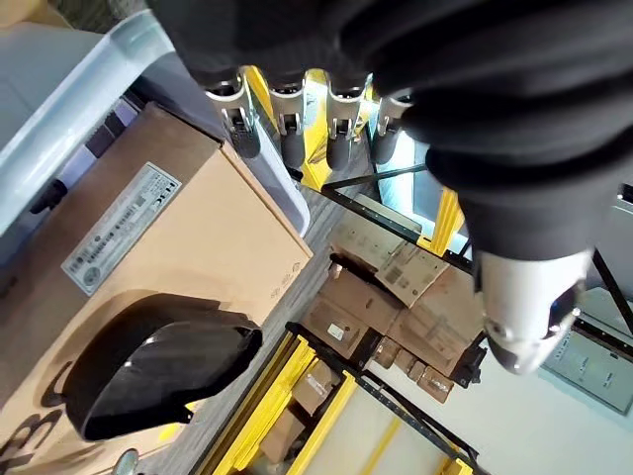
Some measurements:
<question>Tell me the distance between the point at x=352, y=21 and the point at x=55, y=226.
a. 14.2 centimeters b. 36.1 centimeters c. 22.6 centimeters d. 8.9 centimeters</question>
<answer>b. 36.1 centimeters</answer>
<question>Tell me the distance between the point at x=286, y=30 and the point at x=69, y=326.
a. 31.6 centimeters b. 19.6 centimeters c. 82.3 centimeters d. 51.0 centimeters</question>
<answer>a. 31.6 centimeters</answer>
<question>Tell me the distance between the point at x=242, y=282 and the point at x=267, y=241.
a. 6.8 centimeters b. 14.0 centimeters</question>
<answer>a. 6.8 centimeters</answer>
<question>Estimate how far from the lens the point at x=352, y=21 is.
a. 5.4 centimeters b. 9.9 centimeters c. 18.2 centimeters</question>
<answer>a. 5.4 centimeters</answer>
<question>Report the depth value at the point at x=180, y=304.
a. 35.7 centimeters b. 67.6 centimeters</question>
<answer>a. 35.7 centimeters</answer>
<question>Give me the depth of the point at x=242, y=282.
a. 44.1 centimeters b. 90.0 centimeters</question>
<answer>a. 44.1 centimeters</answer>
